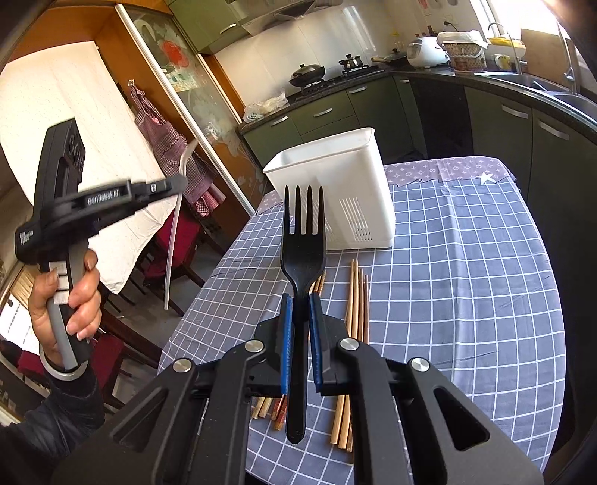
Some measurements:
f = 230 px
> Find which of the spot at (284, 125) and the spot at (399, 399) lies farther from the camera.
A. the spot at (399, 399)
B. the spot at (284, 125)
B. the spot at (284, 125)
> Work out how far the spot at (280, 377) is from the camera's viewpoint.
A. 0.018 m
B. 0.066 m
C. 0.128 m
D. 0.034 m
B. 0.066 m
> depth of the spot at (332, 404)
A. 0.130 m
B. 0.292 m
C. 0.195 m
C. 0.195 m
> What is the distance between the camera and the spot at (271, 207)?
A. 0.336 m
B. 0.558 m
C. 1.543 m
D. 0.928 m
B. 0.558 m
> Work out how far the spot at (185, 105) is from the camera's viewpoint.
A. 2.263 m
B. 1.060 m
B. 1.060 m
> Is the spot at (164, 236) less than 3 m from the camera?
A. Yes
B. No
A. Yes
